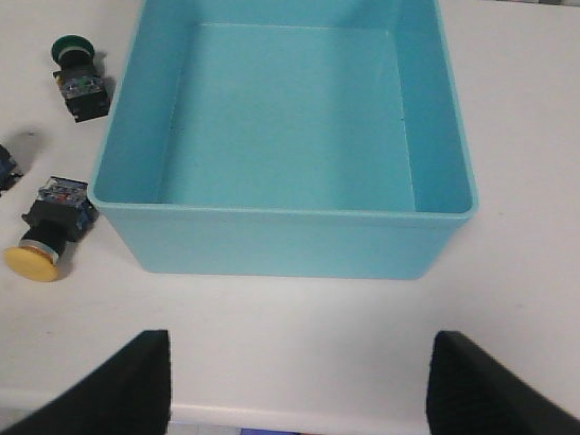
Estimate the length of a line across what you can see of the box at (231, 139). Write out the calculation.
Physical size: about 23.6 cm
Edge pixels: (105, 139), (463, 139)
Apparent size = 463 - 105 = 358 px
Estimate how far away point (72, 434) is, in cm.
7.2
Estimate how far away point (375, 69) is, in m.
0.527
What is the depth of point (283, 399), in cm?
35.9
